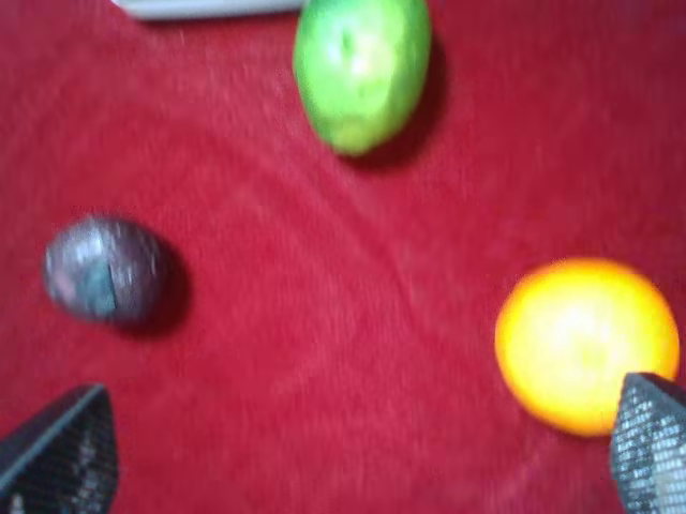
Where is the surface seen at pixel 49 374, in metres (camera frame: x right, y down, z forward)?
(-0.166, 0.066, 0.370)

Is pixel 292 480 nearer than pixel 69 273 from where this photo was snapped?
No

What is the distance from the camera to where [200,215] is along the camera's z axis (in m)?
0.354

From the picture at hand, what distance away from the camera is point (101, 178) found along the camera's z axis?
14.24 inches

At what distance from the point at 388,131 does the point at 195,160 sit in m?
0.113

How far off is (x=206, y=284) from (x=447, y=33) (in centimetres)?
18.1

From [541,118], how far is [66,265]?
0.241 m

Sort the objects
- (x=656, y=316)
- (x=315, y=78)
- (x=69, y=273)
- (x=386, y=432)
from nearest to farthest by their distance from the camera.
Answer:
(x=656, y=316) → (x=315, y=78) → (x=69, y=273) → (x=386, y=432)

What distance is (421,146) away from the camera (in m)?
0.335

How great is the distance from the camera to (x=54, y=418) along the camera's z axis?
0.093 metres

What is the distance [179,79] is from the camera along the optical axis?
1.160 feet

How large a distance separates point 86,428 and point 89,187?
11.48 inches

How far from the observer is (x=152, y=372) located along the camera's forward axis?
0.361 metres

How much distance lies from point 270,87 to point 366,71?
83 millimetres

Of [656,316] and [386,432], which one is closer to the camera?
[656,316]

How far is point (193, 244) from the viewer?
0.355m

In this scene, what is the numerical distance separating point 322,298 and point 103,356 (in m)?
0.128

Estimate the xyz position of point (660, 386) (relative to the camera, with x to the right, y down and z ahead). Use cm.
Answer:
(4.7, 1.9, 9.9)

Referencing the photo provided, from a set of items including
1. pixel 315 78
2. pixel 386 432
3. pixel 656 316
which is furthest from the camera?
pixel 386 432

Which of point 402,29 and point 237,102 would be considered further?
point 237,102

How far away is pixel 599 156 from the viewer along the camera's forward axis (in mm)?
322

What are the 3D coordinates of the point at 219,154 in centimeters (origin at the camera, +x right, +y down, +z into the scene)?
(-6.8, -5.5, 35.1)

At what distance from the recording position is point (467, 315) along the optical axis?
334 mm
